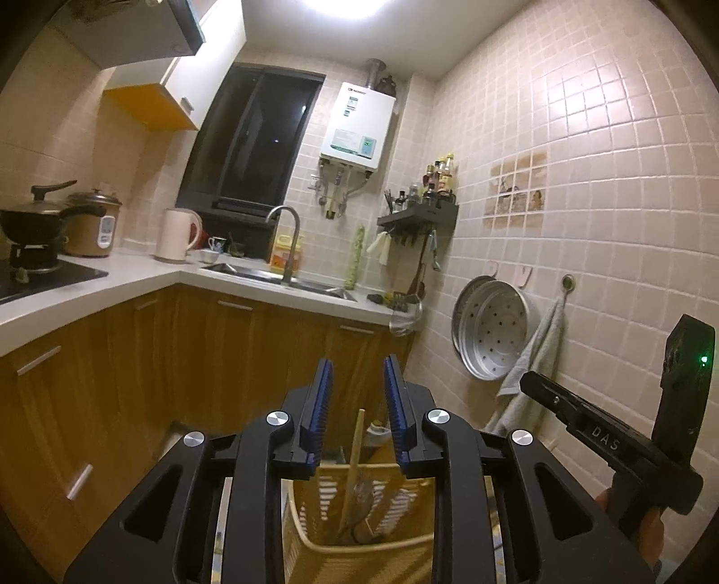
What distance is the white counter seen at column 135, row 274 from the camera at?
1) 667 mm 2) 2010 mm 3) 1158 mm
1)
Report the depth value at the surface at column 453, row 290.
1) 993 mm 2) 497 mm
1)
how far away is the surface at column 335, row 304 from the camera in this shot
1) 1105 mm 2) 3021 mm 3) 1827 mm
1)
Find the distance between the surface at column 483, row 440 and the white counter seen at column 135, row 274.
1) 971 mm 2) 5562 mm 3) 3108 mm 4) 1737 mm
1)
